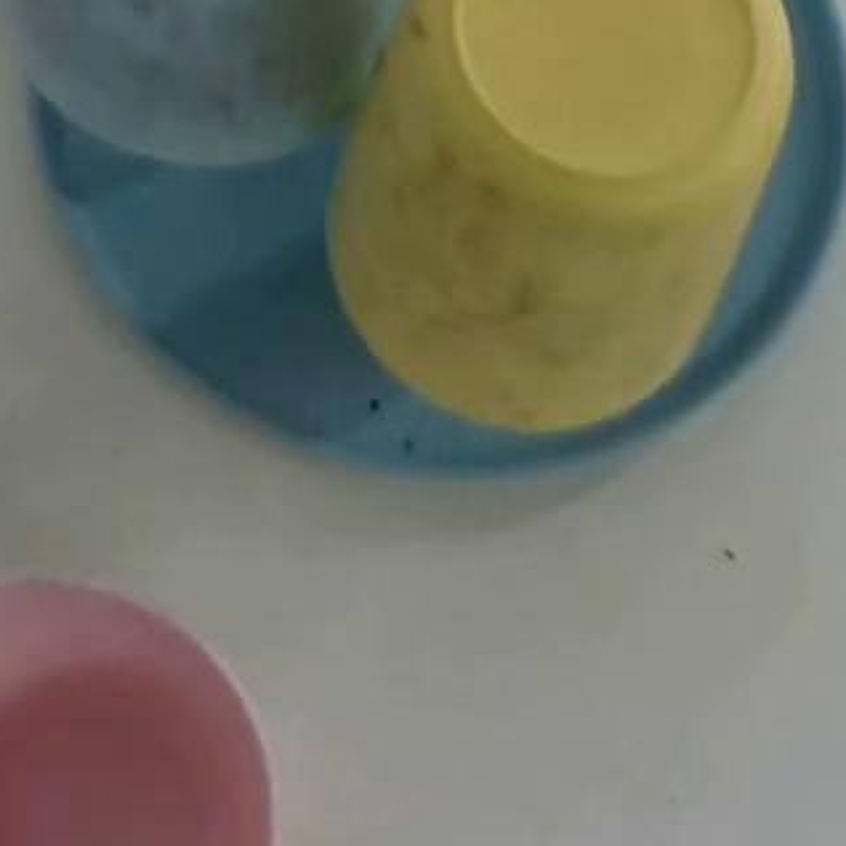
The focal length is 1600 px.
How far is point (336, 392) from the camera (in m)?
0.372
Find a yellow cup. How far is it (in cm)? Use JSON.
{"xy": [565, 142], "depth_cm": 24.1}
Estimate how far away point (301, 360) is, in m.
0.373
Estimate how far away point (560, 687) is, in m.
0.363
